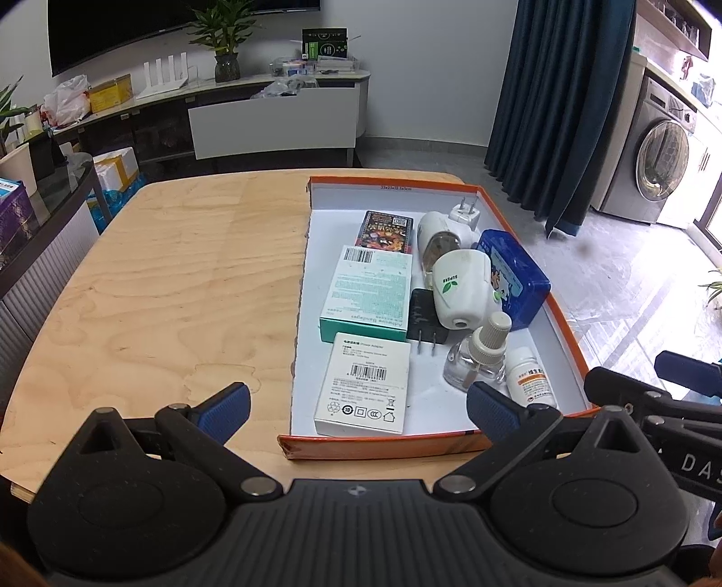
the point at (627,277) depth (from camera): 1058mm
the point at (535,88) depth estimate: 1028mm
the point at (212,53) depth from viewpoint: 1092mm
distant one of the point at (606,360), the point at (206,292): The point at (606,360)
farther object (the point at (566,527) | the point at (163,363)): The point at (163,363)
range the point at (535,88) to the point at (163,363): 1520mm
